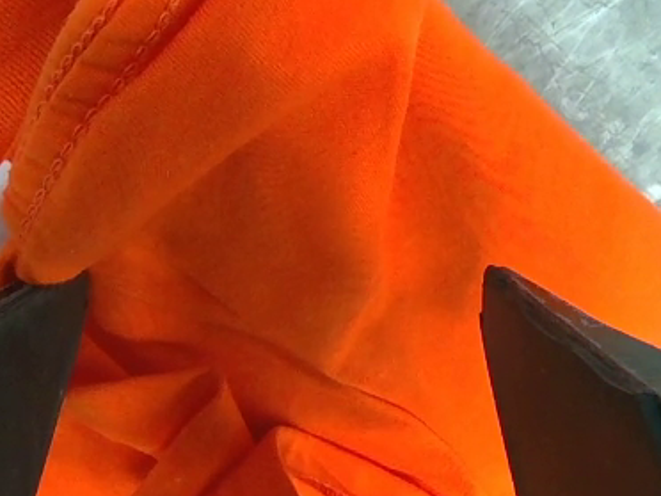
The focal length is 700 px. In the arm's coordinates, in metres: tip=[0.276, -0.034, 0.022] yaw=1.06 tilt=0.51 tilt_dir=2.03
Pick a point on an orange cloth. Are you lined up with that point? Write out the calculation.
Orange cloth: pixel (247, 120)
Going straight down, the gripper lands at: (277, 276)
Gap right in the picture ≈ -0.007 m
Gap up in the picture ≈ 0.039 m
Picture right, in the arm's axes = (cos(yaw), sin(yaw)) = (cos(1.06), sin(1.06)) = (0.489, 0.872)
Picture up, in the arm's axes = (-sin(yaw), cos(yaw)) = (-0.872, 0.489)
Move = gap right · picture right + gap up · picture up = -0.007 · (0.489, 0.872) + 0.039 · (-0.872, 0.489) = (-0.037, 0.013) m
Target = tip + move = (0.276, -0.034) + (-0.037, 0.013) = (0.239, -0.021) m
Length of the move = √((-0.037)² + 0.013²) = 0.039 m
Lined up (within 0.02 m)? 0.039 ≥ 0.02, so no
